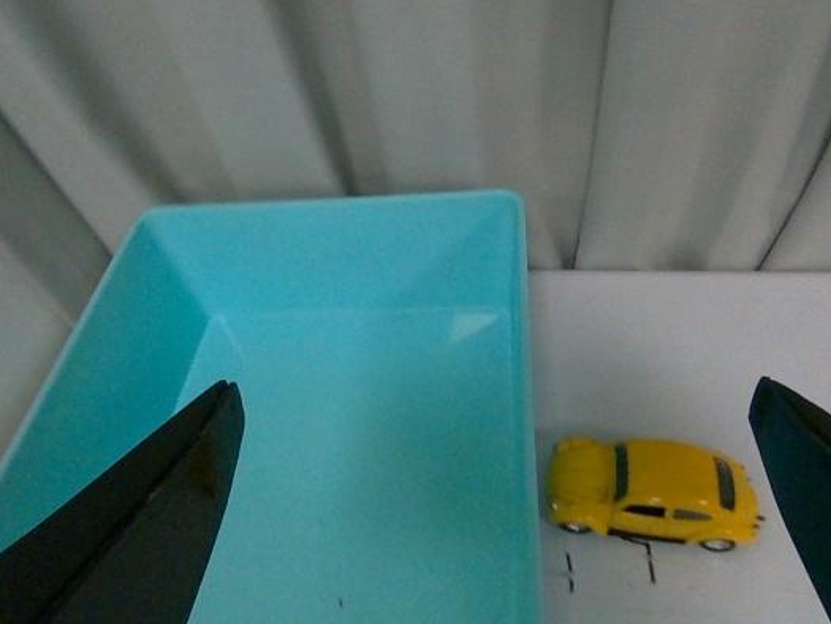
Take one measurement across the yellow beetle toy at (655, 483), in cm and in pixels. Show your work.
Actual size: about 4.9 cm
Edge pixels: (648, 538), (661, 441)
Apparent size = sqrt((661 - 648)^2 + (538 - 441)^2) = 98 px
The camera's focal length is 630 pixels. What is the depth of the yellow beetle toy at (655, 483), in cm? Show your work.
Distance from the camera = focal length * actual size / apparent size = 630 * 4.9 / 98 = 31.5 cm
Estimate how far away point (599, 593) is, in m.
0.314
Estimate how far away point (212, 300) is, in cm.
44.1
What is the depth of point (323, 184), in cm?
39.0
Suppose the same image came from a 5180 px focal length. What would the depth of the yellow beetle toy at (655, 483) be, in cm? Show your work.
Distance from the camera = focal length * actual size / apparent size = 5180 * 4.9 / 98 = 259.0 cm
